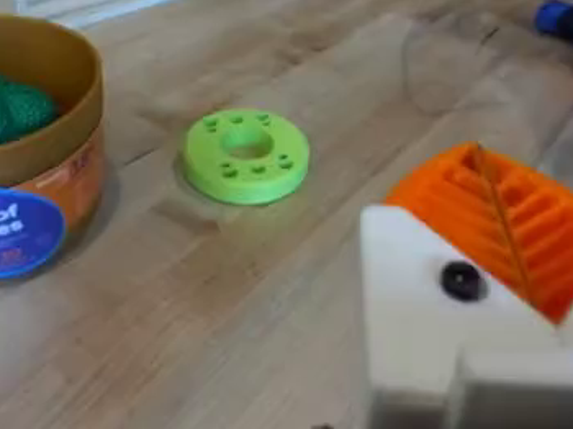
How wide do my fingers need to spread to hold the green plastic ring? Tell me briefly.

Looks like 8.5 centimeters.

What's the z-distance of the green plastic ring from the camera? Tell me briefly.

The depth is 42.9 centimeters.

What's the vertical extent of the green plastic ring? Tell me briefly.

I'd say 2.1 centimeters.

